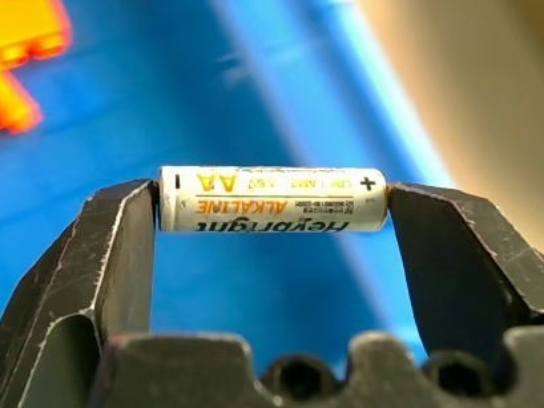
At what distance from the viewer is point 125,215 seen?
0.255ft

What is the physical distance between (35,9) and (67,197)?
0.069m

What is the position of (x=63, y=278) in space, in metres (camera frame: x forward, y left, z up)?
(0.064, 0.026, -0.009)

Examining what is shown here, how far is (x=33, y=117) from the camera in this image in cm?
18.2

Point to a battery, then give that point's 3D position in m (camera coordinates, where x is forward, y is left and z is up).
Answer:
[273,201], at (0.106, 0.000, 0.001)

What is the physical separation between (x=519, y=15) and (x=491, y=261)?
0.238 metres

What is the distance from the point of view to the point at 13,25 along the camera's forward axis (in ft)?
0.578

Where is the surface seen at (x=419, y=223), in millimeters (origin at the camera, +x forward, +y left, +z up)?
(95, -26, -3)

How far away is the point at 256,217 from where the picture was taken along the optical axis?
107 mm

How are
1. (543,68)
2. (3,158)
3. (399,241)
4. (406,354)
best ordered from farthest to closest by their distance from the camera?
1. (543,68)
2. (3,158)
3. (399,241)
4. (406,354)

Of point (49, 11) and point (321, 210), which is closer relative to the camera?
point (321, 210)

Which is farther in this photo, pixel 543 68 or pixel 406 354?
pixel 543 68

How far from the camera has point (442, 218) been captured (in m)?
0.084

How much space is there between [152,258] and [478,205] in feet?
0.192

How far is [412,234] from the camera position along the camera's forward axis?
98mm

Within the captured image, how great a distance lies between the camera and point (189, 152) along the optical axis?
0.200 m

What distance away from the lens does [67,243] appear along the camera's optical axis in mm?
71
